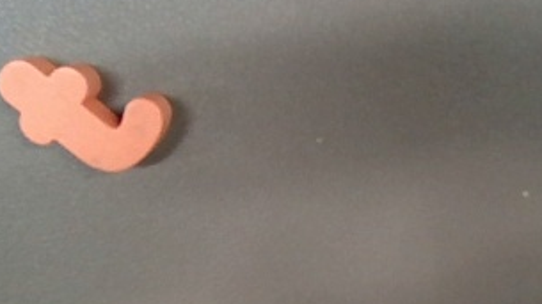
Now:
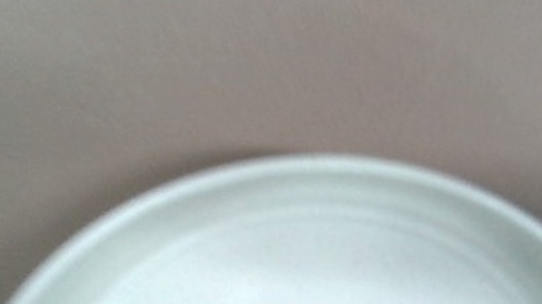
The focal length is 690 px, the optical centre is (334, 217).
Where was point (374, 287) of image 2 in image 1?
out of view
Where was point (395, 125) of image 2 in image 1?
out of view
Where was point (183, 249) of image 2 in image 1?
out of view
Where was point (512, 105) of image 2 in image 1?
out of view
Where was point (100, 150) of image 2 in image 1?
out of view
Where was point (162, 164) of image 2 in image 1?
out of view
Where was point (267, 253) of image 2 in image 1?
out of view
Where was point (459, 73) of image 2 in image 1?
out of view
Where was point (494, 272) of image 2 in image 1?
out of view
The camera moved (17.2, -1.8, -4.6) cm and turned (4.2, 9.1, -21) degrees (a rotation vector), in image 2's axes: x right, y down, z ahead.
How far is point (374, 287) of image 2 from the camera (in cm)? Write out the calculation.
Same point in image 1: out of view, so can't triangulate
Depth ≈ 19.9 cm
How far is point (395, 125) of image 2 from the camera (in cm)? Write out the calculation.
Same point in image 1: out of view, so can't triangulate
Depth ≈ 19.3 cm
